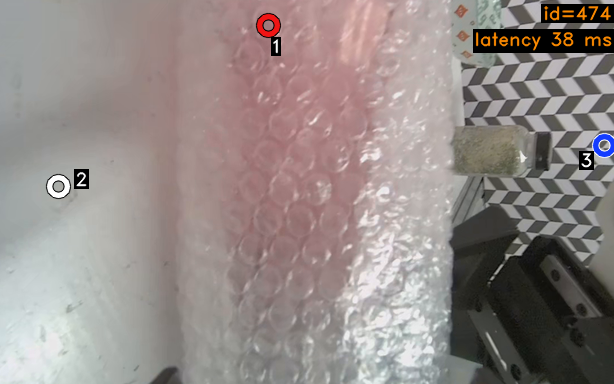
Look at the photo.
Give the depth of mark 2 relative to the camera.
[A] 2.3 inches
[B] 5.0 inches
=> B
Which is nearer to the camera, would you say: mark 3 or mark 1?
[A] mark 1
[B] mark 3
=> A
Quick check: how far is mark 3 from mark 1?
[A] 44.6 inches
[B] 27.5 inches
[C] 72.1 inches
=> B
